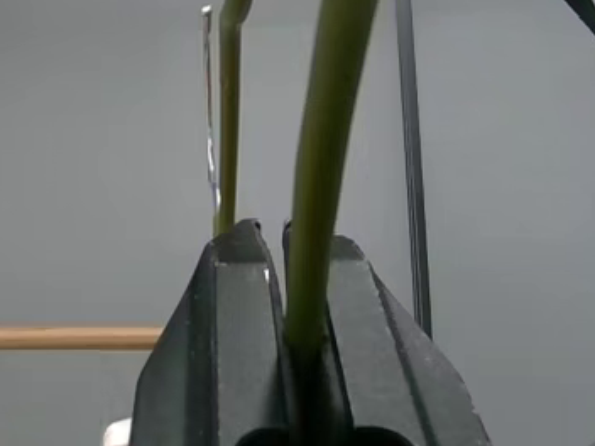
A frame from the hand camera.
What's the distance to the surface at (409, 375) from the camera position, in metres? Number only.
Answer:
0.069
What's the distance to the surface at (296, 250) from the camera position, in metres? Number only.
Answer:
0.071
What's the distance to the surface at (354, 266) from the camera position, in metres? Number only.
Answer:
0.080
